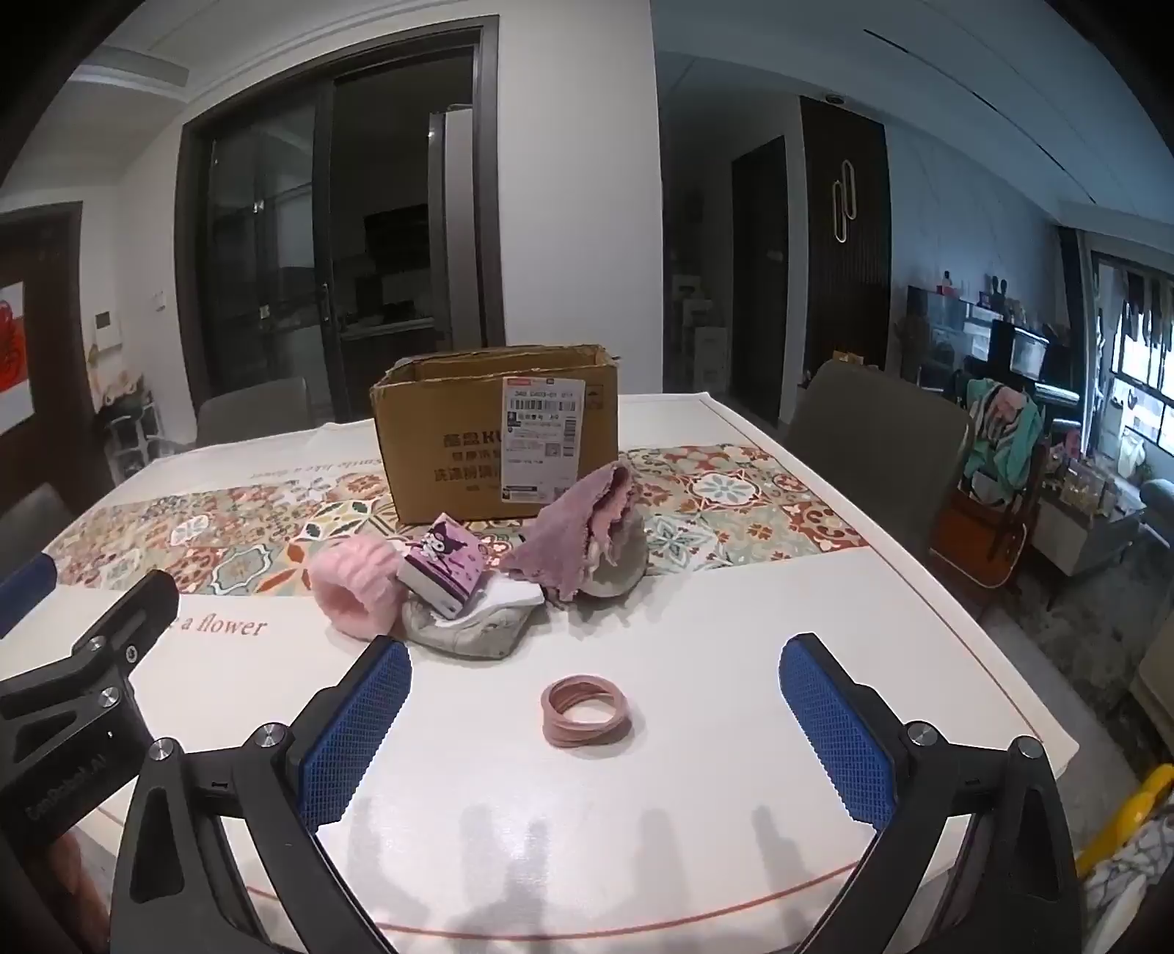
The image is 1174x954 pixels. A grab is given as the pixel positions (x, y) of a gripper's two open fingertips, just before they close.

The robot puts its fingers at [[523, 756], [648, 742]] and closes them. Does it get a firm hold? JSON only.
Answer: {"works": false, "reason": "slips"}

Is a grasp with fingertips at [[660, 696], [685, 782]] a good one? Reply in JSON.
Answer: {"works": false, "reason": "misses"}

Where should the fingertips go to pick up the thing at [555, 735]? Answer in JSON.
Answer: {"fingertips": [[525, 719], [642, 711]]}

